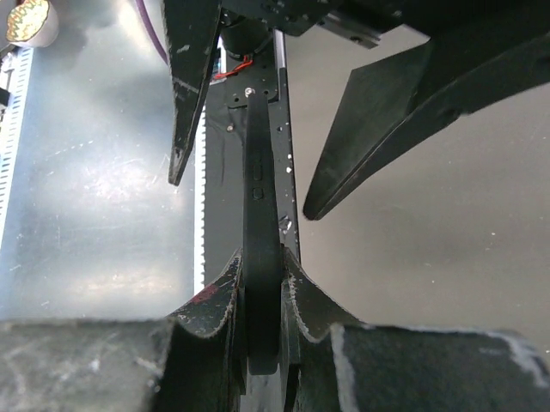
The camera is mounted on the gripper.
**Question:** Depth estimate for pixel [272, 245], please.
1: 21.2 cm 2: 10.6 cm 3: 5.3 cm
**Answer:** 2

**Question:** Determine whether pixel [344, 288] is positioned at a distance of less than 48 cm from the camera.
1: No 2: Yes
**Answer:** 2

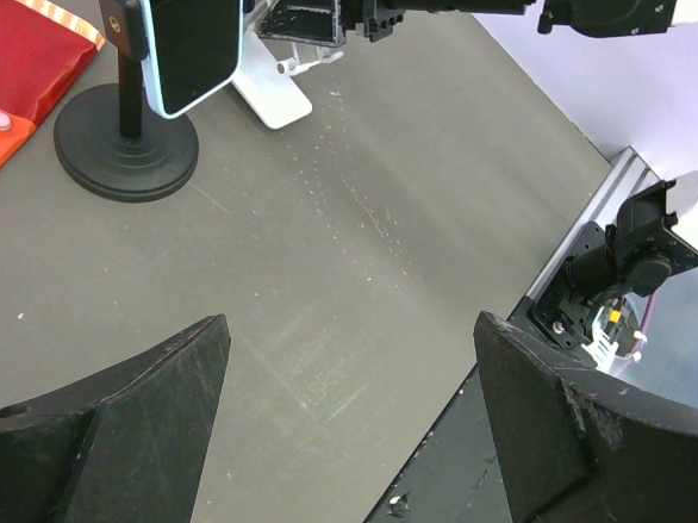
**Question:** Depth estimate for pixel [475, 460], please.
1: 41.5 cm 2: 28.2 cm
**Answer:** 1

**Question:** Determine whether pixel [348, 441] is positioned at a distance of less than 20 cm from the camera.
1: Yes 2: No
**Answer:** 2

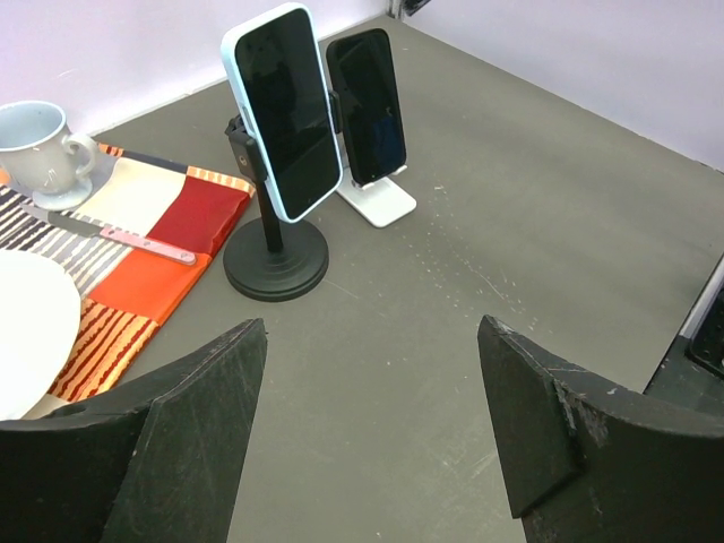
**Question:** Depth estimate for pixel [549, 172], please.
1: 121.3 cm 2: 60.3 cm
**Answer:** 2

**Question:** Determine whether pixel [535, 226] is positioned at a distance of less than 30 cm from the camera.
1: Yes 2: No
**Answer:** 2

